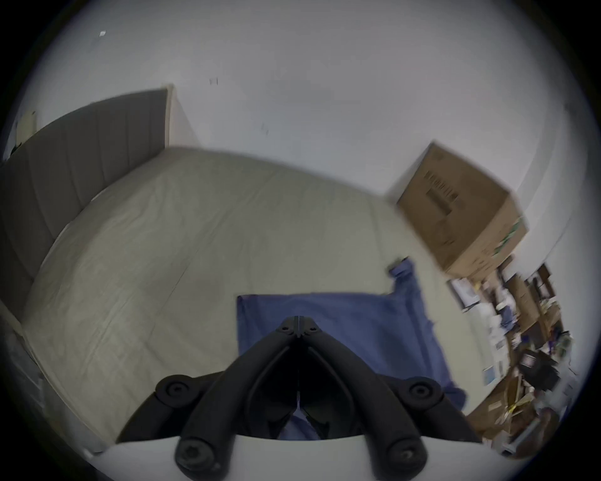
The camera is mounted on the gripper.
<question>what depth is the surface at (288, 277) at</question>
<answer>15.5 inches</answer>
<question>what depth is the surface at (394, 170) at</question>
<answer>36.6 inches</answer>
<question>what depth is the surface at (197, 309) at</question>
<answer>10.9 inches</answer>
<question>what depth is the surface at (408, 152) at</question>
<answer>33.1 inches</answer>
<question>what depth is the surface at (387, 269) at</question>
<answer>20.5 inches</answer>
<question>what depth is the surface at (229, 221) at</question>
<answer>18.3 inches</answer>
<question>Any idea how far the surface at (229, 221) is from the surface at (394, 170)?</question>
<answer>38.2 inches</answer>
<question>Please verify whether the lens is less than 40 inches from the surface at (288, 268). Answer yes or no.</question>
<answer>yes</answer>
